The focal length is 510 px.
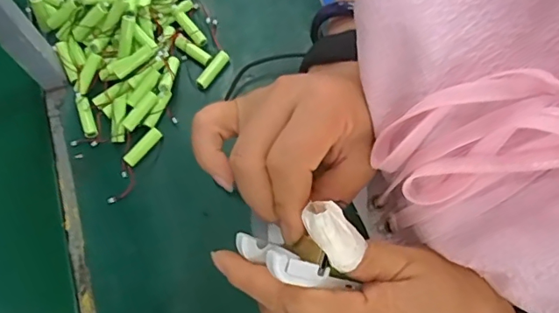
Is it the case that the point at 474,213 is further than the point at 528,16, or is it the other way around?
the point at 474,213

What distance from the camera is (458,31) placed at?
0.225 m

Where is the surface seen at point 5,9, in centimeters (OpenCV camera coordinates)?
(-26.4, -14.2, 48.8)

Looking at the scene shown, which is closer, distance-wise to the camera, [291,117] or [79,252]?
[291,117]

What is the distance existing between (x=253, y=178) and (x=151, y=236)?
0.330 metres

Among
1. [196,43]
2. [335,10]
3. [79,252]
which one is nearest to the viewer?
[335,10]

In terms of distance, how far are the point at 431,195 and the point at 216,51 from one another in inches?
16.68

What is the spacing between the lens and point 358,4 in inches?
9.61

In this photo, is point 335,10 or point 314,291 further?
point 335,10

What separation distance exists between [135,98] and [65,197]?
0.135 metres

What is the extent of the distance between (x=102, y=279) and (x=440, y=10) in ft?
1.452

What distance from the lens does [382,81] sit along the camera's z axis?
0.815ft

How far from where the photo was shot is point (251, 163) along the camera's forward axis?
24.0 centimetres

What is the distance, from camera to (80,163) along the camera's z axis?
0.569 meters

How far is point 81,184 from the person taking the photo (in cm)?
56.3

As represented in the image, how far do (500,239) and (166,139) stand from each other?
1.369 feet

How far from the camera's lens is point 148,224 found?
21.33 inches

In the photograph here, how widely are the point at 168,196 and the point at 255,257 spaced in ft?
1.044

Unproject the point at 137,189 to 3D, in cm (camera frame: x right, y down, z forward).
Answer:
(-15.4, 3.6, 55.1)

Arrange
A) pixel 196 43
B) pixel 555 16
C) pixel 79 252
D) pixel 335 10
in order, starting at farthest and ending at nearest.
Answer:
1. pixel 196 43
2. pixel 79 252
3. pixel 335 10
4. pixel 555 16

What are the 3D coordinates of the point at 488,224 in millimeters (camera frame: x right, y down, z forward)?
(97, 31, 235)

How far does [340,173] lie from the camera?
0.265 m

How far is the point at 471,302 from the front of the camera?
23.5cm
